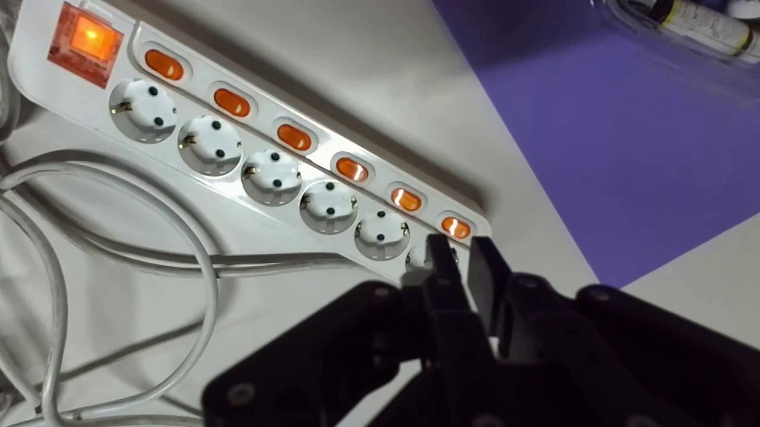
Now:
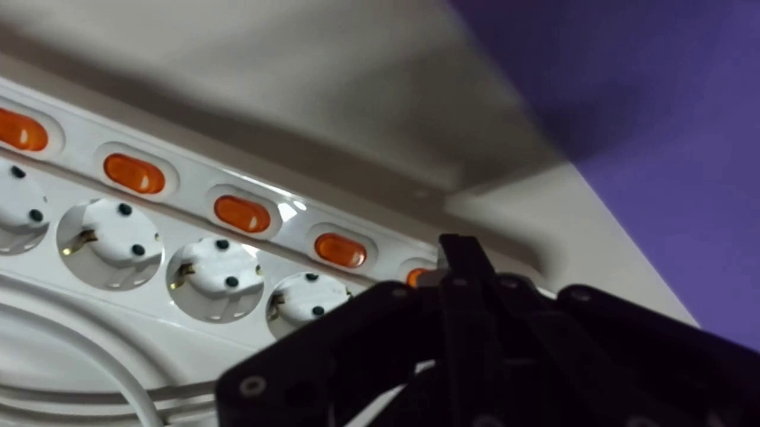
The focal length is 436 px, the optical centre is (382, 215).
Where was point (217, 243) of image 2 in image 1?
[271, 156]
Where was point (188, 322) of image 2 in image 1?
[250, 202]
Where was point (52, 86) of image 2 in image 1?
[186, 40]
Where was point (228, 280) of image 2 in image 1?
[275, 181]
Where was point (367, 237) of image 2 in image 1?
[370, 164]
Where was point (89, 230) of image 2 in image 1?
[191, 136]
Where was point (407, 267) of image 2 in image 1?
[392, 186]
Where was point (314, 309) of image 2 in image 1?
[328, 210]
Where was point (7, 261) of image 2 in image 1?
[145, 147]
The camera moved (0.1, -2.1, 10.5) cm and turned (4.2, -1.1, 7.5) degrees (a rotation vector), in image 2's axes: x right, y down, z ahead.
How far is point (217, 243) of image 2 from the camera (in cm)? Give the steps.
Match in image 1: (271, 156)
Lens distortion: small
With the camera's turn undone = (271, 156) rotated by (-4.2, 1.1, -7.5) degrees = (276, 203)
Parallax in x = 276 − 217 = 59 px
Pixels from centre = 276 − 382 = -106 px
Depth = (focal length × move right − pixels from centre × move ahead) ÷ parallax = (436 × 0.1 − (-106) × 10.5) ÷ 59 = (43.6 − (-1113)) ÷ 59 = 1156.6 ÷ 59 = 19.6 cm
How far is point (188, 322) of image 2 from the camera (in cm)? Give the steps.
Match in image 1: (250, 202)
Lens distortion: small
With the camera's turn undone = (250, 202) rotated by (-4.2, 1.1, -7.5) degrees = (260, 251)
Parallax in x = 260 − 188 = 72 px
Pixels from centre = 260 − 382 = -122 px
Depth = (focal length × move right − pixels from centre × move ahead) ÷ parallax = (436 × 0.1 − (-122) × 10.5) ÷ 72 = (43.6 − (-1281)) ÷ 72 = 1324.6 ÷ 72 = 18.4 cm
